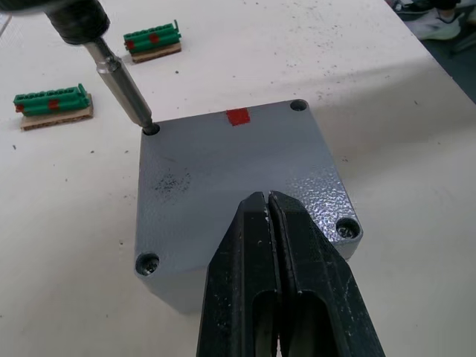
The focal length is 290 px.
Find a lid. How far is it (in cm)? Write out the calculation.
Pixel: (230, 175)
Endpoints: (138, 196), (338, 177)
Span in pixels = sqrt((338 - 138)^2 + (196 - 177)^2) = 201 px
True span ≈ 7.7 cm
Depth = focal length * true span / span in pixels = 290 * 7.7 / 201 = 11.1 cm
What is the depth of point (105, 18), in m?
0.09
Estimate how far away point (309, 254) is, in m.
0.07
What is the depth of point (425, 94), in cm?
21.8
